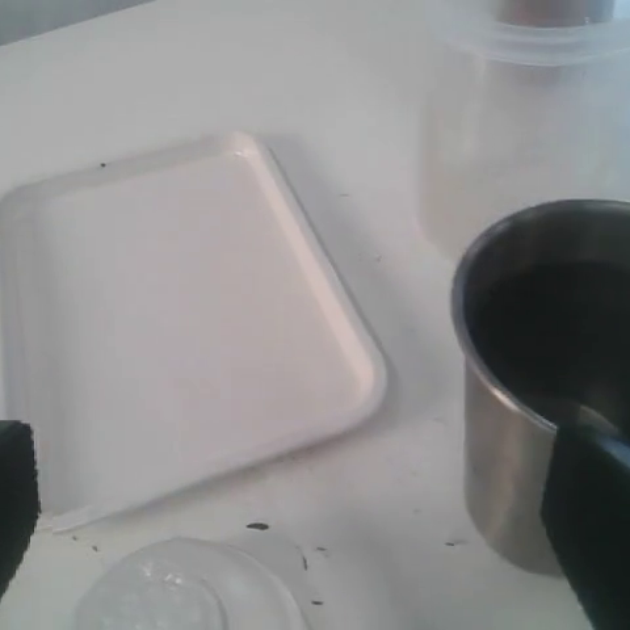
TCP delta to the domed lid seen at (184,599):
Left: 34 millimeters, down: 102 millimeters, forward: 66 millimeters
